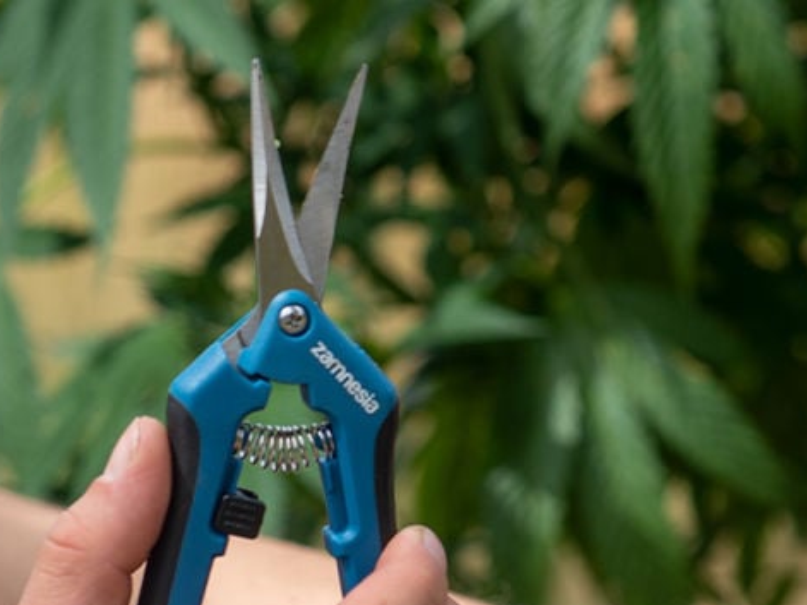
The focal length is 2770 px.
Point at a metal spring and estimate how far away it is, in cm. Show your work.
Location: (283, 444)
Endpoints: (233, 448), (333, 444)
Apparent size = √((333 - 233)² + (448 - 444)²) = 100 px
Physical size ≈ 2.0 cm
Distance from the camera = focal length · physical size / apparent size = 2770 · 2.0 / 100 = 55.4 cm
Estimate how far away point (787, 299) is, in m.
0.95
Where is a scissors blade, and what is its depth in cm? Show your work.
Location: (274, 208)
Endpoints: (254, 60), (281, 290)
Apparent size = √((281 - 254)² + (290 - 60)²) = 232 px
Physical size ≈ 4.8 cm
Distance from the camera = focal length · physical size / apparent size = 2770 · 4.8 / 232 = 57.3 cm
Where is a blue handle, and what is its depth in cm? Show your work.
Location: (352, 427)
Endpoints: (293, 290), (376, 564)
Apparent size = √((376 - 293)² + (564 - 290)²) = 286 px
Physical size ≈ 5.8 cm
Distance from the camera = focal length · physical size / apparent size = 2770 · 5.8 / 286 = 56.2 cm
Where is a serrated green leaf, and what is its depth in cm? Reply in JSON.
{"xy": [629, 513], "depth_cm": 88.9}
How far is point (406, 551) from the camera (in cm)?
55.2
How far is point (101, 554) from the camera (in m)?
0.55
